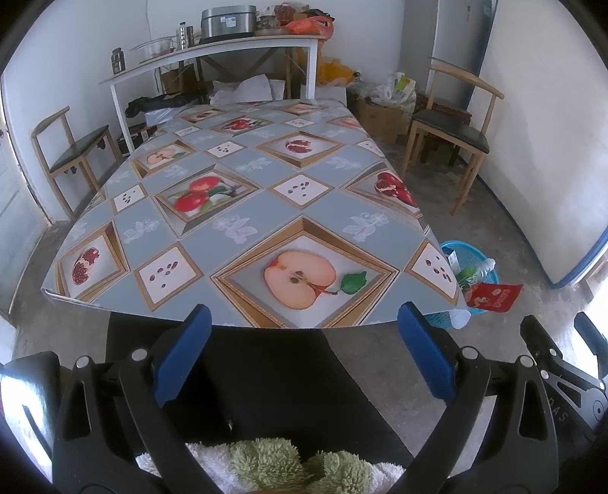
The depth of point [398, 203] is 30 cm.
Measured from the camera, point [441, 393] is 6 cm away.
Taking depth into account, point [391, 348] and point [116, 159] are 191 cm apart.
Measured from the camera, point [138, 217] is 28 cm away.
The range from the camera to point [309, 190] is 32 cm.
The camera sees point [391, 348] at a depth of 62 cm.
